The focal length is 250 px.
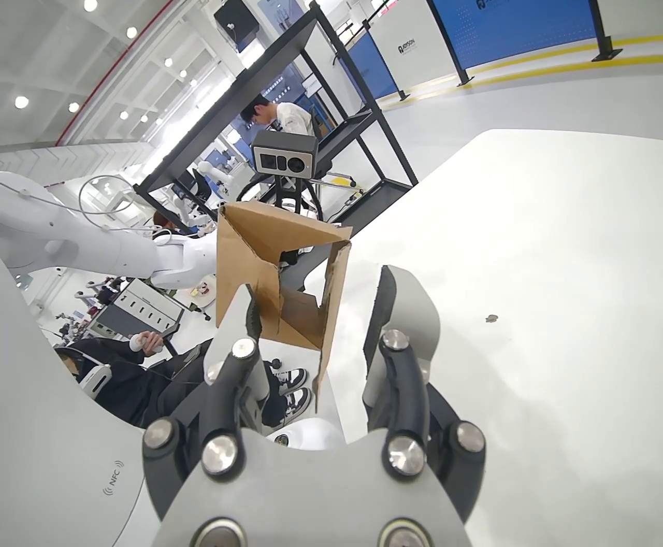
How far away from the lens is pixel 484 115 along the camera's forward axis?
1.791m

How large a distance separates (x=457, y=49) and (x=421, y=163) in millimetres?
1393

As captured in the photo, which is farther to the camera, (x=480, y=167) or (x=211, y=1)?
(x=211, y=1)

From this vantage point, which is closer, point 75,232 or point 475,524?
point 475,524

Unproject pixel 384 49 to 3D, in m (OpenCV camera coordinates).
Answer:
(0.824, -2.726, 2.888)

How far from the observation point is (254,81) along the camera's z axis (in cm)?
81.1

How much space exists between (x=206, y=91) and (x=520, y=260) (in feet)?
19.584

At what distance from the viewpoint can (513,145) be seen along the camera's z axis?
1.579ft

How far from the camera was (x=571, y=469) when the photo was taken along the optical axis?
0.176 m

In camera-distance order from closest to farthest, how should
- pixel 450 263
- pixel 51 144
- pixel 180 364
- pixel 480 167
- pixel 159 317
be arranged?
1. pixel 450 263
2. pixel 480 167
3. pixel 180 364
4. pixel 159 317
5. pixel 51 144

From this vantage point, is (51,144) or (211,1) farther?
(51,144)

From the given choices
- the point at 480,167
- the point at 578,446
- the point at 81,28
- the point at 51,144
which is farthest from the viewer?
the point at 51,144

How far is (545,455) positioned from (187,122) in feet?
20.138

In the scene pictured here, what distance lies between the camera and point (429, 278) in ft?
1.321

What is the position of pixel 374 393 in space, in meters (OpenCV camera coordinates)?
(0.019, 0.041, 0.082)

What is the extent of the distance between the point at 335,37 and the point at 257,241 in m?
0.888

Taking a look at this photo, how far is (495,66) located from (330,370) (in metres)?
3.025

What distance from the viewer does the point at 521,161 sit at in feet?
1.436

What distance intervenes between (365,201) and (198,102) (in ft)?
16.944

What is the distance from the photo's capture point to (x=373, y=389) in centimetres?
8.3

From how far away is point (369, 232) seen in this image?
61.5cm

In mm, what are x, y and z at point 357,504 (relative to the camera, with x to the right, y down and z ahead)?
(8, 47, 48)

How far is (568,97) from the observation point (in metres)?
1.313
